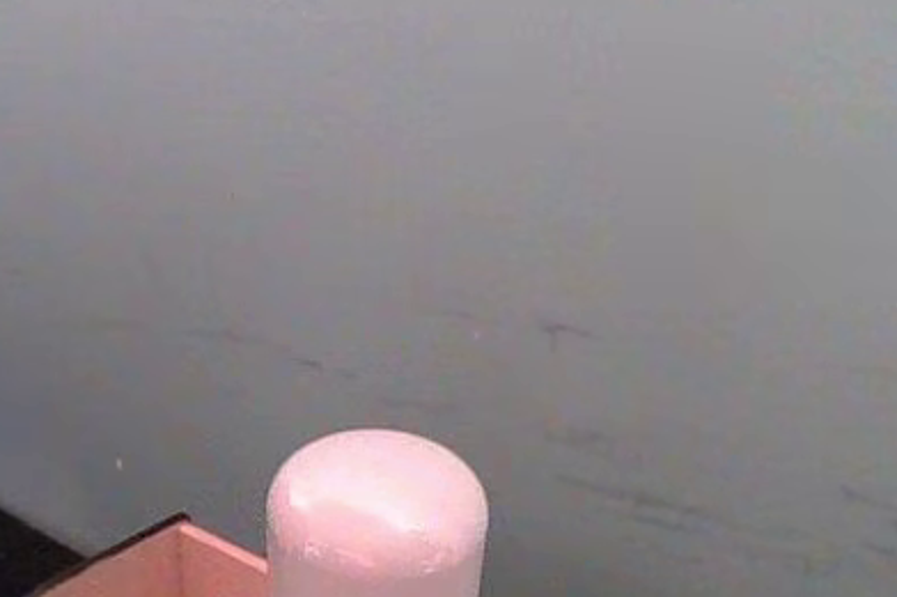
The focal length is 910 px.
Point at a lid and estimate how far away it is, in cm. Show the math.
Location: (377, 510)
Opposite edges: (269, 553), (482, 553)
Span in the image = 482 − 269 = 213 px
Actual span ≈ 3.1 cm
Depth = focal length × actual span / span in the image = 910 × 3.1 / 213 = 13.2 cm
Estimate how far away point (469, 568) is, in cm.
13.2
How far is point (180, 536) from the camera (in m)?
0.371
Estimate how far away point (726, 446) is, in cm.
31.1
